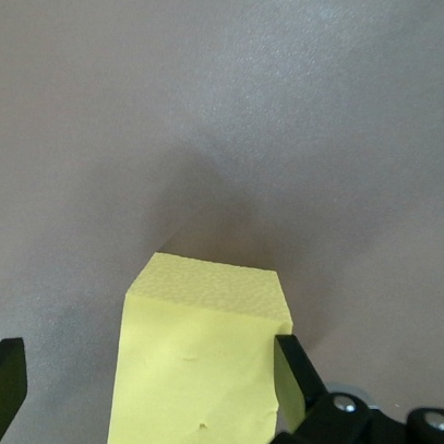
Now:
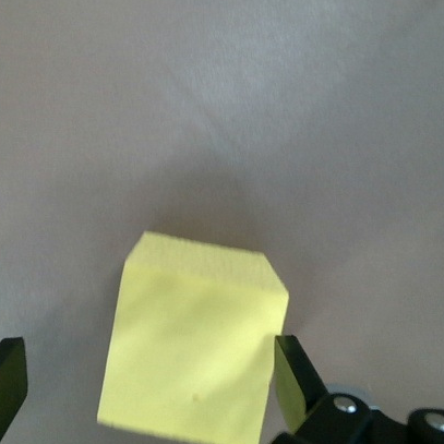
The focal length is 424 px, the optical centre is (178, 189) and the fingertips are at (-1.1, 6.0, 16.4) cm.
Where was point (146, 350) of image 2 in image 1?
[151, 380]
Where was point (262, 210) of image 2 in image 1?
[271, 228]
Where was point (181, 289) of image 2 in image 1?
[183, 318]
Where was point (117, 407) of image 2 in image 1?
[126, 437]
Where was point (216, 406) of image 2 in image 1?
[224, 436]
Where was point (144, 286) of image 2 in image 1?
[146, 316]
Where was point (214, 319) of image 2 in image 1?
[218, 349]
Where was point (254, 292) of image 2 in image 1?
[257, 319]
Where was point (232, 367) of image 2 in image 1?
[239, 397]
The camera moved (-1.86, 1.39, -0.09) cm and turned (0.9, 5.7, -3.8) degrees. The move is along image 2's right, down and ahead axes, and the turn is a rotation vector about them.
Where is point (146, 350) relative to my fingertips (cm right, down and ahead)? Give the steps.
In image 1: (151, 380)
Lens distortion: small
Without the rotation = (151, 380) rotated by (-0.9, -5.7, 3.8) degrees = (95, 387)
Disparity in x = 95 − 146 = -51 px
Pixels from centre = 95 − 178 = -83 px
Depth = (focal length × move right − pixels from centre × move ahead) ÷ disparity = (424 × (-1.86) − (-83) × (-0.09)) ÷ (-51) = (-788.64 − 7.47) ÷ (-51) = -796.11 ÷ (-51) = 15.6 cm
Right of the camera = (x − centre x) × depth ÷ focal length = (146 − 178) × 15.6 ÷ 424 = -1.2 cm
Down from the camera = (y − centre y) × depth ÷ focal length = (350 − 189) × 15.6 ÷ 424 = 5.9 cm
From the fingertips = (right, down, depth) − fingertips = (-1.2, 5.9, 15.6) − (-1.1, 6.0, 16.4) = (-0.1, -0.1, -0.8) cm
Between the fingers? yes
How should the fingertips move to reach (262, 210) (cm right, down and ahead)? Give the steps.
In image 1: (271, 228)
Lens distortion: small
Without the rotation = (271, 228) rotated by (-0.9, -5.7, 3.8) degrees = (225, 239)
Disparity in x = 225 − 262 = -37 px
Pixels from centre = 225 − 178 = 47 px
Depth = (focal length × move right − pixels from centre × move ahead) ÷ disparity = (424 × (-1.86) − 47 × (-0.09)) ÷ (-37) = (-788.64 − (-4.23)) ÷ (-37) = -784.41 ÷ (-37) = 21.2 cm
Right of the camera = (x − centre x) × depth ÷ focal length = (262 − 178) × 21.2 ÷ 424 = 4.2 cm
Down from the camera = (y − centre y) × depth ÷ focal length = (210 − 189) × 21.2 ÷ 424 = 1.1 cm
From the fingertips = (right, down, depth) − fingertips = (4.2, 1.1, 21.2) − (-1.1, 6.0, 16.4) = (5.3, -4.9, 4.8) cm
Between the fingers? no
